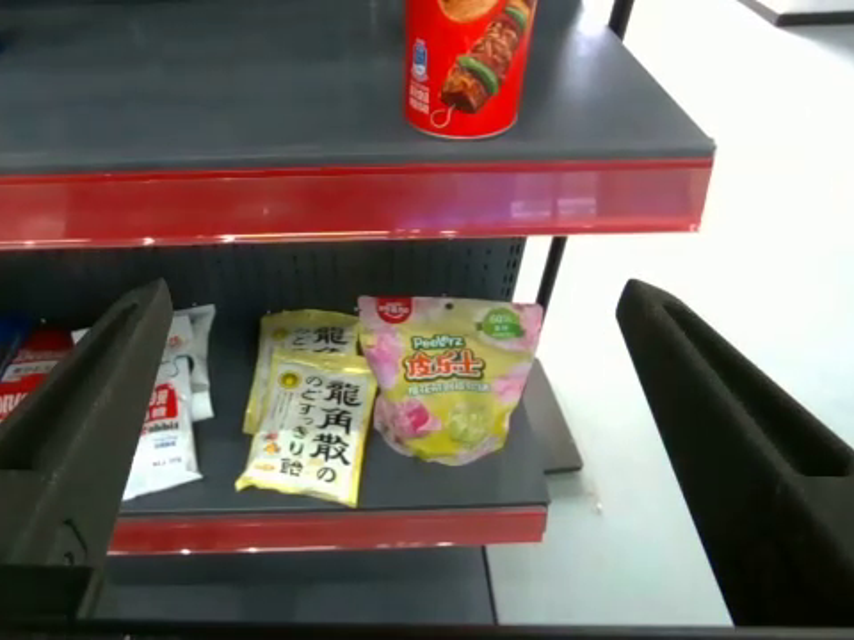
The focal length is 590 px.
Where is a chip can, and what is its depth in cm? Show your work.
Location: (468, 34)
Edges: (406, 69), (523, 69)
Span in the image = 523 − 406 = 117 px
Real span ≈ 6.0 cm
Depth = focal length × real span ÷ span in the image = 590 × 6.0 ÷ 117 = 30.3 cm
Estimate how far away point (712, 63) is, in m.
2.50
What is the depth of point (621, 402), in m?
1.34
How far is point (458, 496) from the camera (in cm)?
64.5
